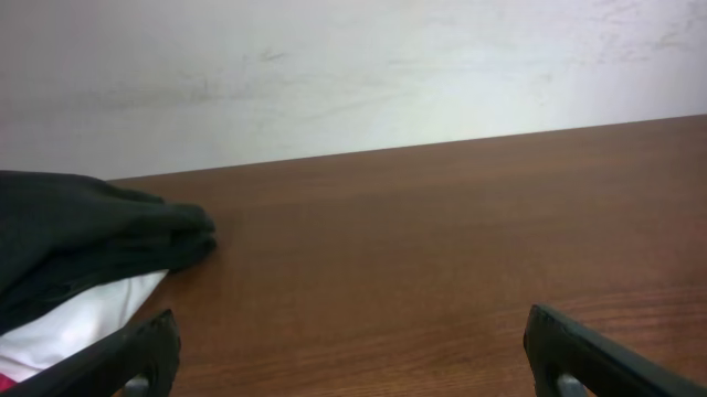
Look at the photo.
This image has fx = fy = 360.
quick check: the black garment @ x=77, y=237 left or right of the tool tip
Left
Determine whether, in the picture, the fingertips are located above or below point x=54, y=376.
Above
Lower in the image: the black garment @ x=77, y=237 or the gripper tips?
The gripper tips
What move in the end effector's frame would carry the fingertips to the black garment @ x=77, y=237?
Left: 211 millimetres, down: 74 millimetres, forward: 159 millimetres
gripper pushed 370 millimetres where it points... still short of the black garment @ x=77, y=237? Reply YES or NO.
NO
